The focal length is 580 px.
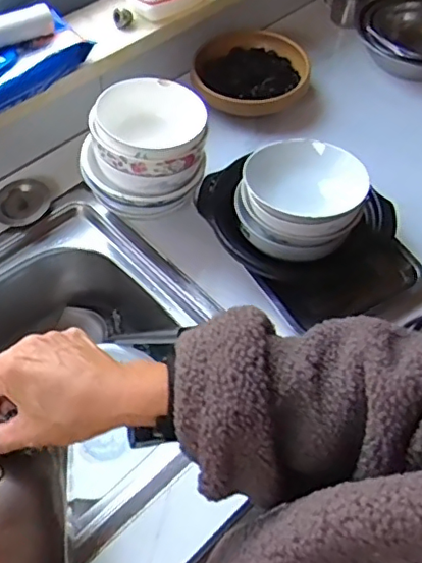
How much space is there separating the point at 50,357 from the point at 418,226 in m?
0.85

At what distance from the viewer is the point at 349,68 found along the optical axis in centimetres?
102.8

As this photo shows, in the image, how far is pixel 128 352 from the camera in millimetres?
869

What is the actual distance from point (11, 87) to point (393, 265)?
0.57m

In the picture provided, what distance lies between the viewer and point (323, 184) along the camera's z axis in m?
0.78

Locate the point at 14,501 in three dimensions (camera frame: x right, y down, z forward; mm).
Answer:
(-151, 168, 451)

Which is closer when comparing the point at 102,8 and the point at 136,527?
the point at 136,527

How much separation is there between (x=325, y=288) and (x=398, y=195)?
39.2 centimetres

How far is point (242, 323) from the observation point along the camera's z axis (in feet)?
1.30

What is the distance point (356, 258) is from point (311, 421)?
17.76 inches

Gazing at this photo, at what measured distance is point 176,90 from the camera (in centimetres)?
77.5

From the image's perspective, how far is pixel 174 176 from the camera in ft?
2.44

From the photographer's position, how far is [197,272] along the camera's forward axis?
0.81 metres

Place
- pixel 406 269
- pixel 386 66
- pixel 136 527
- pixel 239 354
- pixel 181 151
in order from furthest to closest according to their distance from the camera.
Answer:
pixel 386 66
pixel 406 269
pixel 181 151
pixel 136 527
pixel 239 354

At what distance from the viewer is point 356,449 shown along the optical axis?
39.5 centimetres

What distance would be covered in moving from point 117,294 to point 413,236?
1.878 feet

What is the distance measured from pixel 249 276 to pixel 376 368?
41.5cm

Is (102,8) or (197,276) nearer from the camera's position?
(197,276)

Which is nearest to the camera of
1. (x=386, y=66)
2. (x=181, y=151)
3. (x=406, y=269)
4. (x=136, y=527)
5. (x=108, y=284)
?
(x=136, y=527)

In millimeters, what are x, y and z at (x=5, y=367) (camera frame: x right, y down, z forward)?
(-144, 60, 405)

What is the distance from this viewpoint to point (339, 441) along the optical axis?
1.266 feet

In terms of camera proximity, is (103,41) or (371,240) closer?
(371,240)

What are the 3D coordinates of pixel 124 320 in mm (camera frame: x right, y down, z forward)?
(-142, 63, 950)
